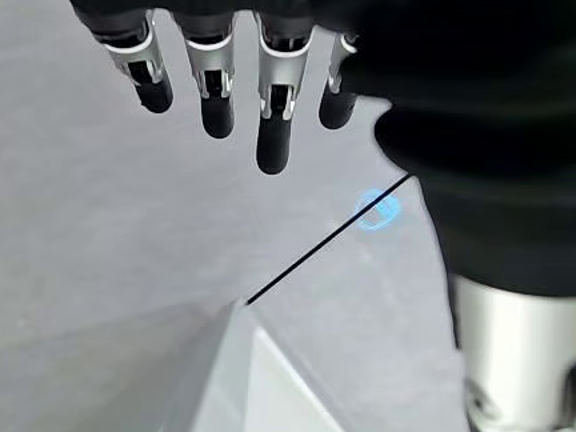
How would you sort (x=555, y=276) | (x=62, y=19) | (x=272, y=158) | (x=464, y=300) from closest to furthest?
(x=555, y=276)
(x=464, y=300)
(x=272, y=158)
(x=62, y=19)

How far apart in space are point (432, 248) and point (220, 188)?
25.8cm

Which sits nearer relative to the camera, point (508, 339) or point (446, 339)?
point (508, 339)

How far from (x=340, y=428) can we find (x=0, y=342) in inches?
16.10

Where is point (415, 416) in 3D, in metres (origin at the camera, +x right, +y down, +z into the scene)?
(0.146, 0.234, 0.504)

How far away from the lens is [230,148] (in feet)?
1.585

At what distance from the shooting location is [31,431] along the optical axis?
47.5 centimetres

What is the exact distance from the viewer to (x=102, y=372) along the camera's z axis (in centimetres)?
47.9

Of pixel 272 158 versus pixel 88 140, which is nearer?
pixel 272 158

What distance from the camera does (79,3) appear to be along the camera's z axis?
0.064 m

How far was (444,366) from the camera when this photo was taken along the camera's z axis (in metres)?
0.505

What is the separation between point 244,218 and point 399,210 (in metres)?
0.182

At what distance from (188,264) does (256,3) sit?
17.44 inches

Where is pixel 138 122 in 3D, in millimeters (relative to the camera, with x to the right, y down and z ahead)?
(-179, -111, 475)

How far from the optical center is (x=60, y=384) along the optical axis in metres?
0.476

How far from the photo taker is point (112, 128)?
47.4 centimetres

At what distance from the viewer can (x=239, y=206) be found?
48.5 centimetres

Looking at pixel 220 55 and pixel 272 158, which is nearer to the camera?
pixel 220 55

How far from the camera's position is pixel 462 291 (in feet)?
0.305

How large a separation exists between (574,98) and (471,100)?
0.50 inches

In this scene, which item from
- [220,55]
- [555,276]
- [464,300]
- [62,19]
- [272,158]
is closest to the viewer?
[555,276]

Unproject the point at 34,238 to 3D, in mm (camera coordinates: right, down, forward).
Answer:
(-302, 27, 470)

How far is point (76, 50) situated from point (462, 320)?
52.2 cm
